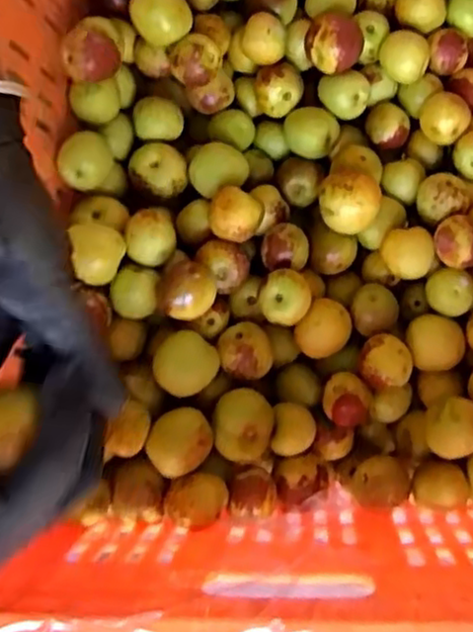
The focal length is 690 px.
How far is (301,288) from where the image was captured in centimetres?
47.3

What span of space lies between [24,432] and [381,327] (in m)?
0.276

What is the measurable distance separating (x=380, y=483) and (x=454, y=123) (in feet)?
0.868

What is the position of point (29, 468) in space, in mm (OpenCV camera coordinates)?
(-81, 58, 296)

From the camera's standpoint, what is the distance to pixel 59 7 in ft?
1.551

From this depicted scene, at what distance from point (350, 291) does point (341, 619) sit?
24.2 centimetres

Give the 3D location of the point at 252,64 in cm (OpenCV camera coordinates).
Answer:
(1.2, -19.5, 51.4)

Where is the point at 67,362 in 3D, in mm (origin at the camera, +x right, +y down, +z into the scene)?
(-72, 18, 314)

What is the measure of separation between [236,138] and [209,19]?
9.4 centimetres

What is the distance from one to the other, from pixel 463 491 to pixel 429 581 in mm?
106

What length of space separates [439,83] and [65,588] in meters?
0.419

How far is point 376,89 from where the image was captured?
51.8 cm

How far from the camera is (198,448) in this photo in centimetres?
46.6

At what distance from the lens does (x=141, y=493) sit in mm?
475

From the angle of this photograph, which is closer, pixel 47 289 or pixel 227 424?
pixel 47 289

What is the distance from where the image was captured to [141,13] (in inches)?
18.20

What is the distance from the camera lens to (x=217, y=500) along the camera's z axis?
47.0cm

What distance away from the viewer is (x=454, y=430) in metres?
0.467

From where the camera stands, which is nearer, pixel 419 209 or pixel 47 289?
pixel 47 289

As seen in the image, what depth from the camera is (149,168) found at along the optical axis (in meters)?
0.493
